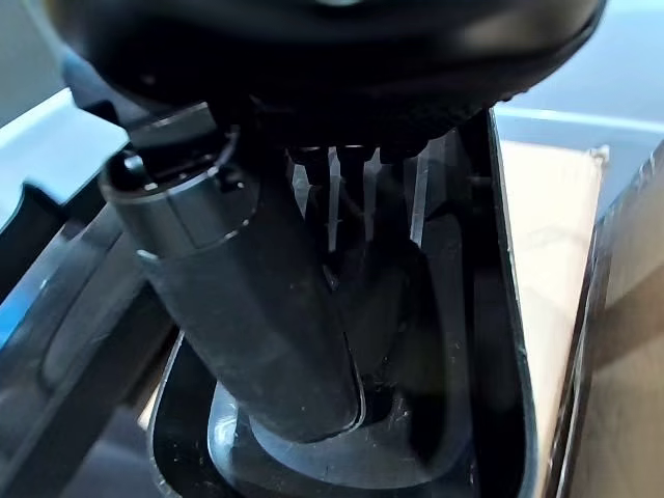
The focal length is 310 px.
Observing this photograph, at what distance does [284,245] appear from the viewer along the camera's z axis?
0.065 metres

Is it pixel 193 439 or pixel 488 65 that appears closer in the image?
pixel 488 65

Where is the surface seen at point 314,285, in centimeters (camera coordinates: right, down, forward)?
(-0.4, 0.6, 7.1)

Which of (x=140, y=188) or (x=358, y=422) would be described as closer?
(x=140, y=188)

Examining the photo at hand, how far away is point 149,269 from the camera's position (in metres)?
0.059

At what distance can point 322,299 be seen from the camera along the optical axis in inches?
2.89

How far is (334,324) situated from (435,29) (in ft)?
0.199

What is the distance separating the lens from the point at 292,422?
0.276 ft

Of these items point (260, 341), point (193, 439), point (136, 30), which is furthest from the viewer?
point (193, 439)

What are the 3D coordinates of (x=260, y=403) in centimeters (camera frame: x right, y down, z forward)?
(-1.8, 3.7, 7.9)

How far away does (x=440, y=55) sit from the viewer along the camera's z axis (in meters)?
0.049

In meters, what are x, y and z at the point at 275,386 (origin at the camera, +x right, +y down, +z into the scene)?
(-0.014, 0.031, 0.076)

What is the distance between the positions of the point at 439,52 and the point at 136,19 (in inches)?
1.73

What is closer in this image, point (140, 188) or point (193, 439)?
point (140, 188)

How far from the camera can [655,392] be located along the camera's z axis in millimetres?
97

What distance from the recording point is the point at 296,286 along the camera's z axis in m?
0.068

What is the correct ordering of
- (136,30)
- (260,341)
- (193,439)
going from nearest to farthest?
(136,30) < (260,341) < (193,439)

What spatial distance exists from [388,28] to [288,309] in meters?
0.053

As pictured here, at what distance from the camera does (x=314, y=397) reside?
0.263 ft

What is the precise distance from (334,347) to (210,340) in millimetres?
29

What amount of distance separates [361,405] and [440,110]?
79mm

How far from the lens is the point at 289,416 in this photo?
3.24 inches
